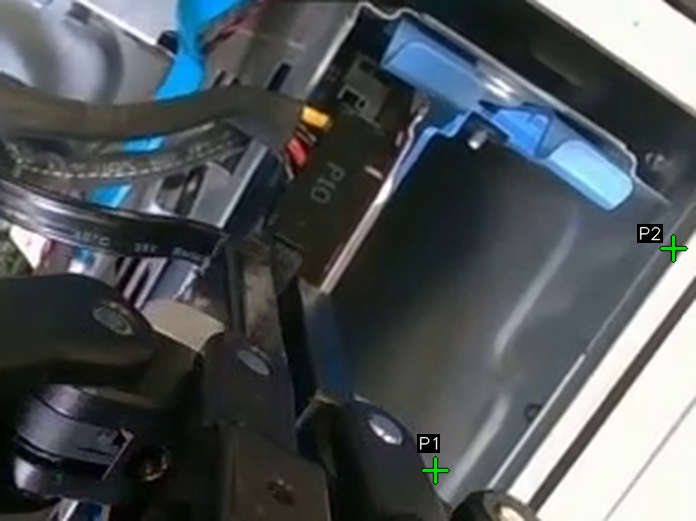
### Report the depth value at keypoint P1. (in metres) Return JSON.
{"answer_m": 0.203}

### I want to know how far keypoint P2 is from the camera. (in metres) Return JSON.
{"answer_m": 0.170}

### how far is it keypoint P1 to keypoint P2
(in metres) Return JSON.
{"answer_m": 0.068}

